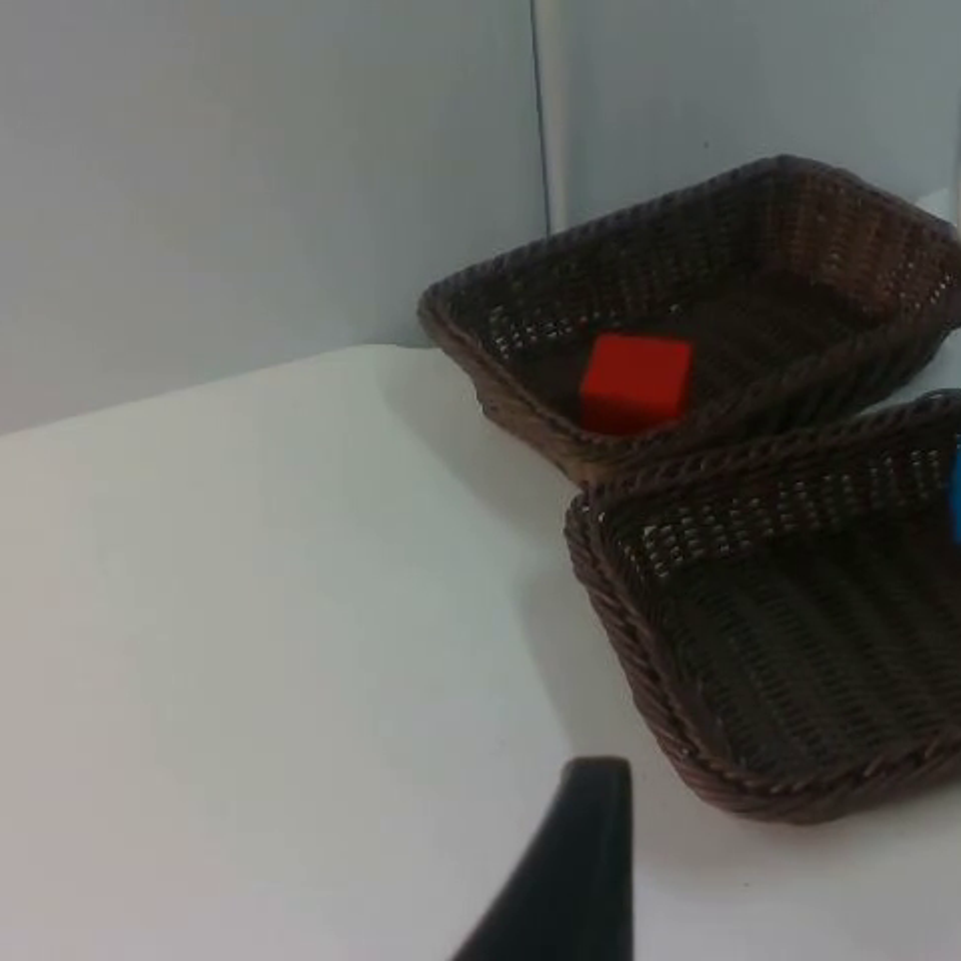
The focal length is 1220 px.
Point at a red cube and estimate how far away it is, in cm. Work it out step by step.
Pixel: (637, 375)
Edges: (583, 382), (687, 389)
Span in the image = sqrt((687 - 583)^2 + (389 - 382)^2) = 104 px
Physical span ≈ 5.1 cm
Distance = focal length * physical span / span in the image = 1220 * 5.1 / 104 = 59.8 cm
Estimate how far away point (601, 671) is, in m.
0.55
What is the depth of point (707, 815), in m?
0.49
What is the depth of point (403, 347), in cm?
76.3
